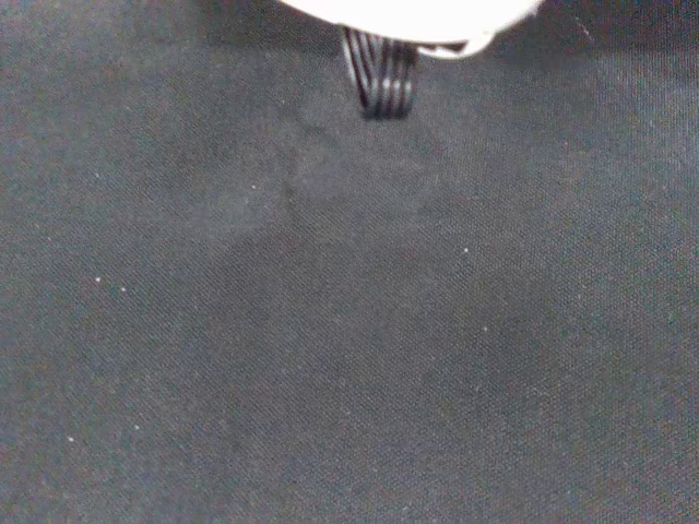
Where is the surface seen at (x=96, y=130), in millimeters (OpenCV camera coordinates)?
(-68, -35, 179)

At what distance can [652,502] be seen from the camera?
14.4 cm

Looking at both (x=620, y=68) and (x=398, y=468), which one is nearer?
(x=398, y=468)

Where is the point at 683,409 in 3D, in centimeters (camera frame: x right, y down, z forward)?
(7.3, 3.3, 15.0)

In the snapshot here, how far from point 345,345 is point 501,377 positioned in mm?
37

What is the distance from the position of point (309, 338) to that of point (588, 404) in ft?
0.21

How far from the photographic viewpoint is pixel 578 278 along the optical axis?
16.0 centimetres

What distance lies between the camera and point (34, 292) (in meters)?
0.17

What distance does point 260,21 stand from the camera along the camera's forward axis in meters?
0.19

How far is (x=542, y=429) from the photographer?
15.0 cm

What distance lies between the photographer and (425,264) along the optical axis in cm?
16.3

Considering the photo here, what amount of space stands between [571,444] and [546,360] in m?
0.02

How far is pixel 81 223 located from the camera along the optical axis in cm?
17.1

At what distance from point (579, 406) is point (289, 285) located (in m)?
0.07

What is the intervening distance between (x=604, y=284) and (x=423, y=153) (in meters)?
0.06

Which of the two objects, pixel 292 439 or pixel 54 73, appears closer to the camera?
pixel 292 439

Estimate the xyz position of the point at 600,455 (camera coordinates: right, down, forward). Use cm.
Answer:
(5.4, 4.2, 14.7)

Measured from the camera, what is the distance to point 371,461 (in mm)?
149

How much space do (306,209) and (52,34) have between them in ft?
0.30

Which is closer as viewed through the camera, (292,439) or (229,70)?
(292,439)

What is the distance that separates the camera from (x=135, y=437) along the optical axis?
15.3 centimetres
